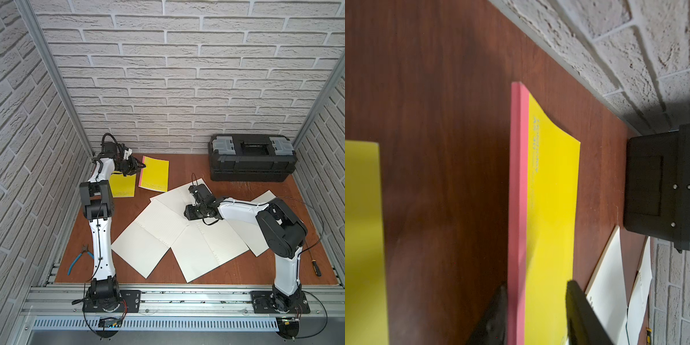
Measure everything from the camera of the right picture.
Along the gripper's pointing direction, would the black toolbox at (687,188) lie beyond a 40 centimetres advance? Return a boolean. false
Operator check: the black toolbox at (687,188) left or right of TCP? right
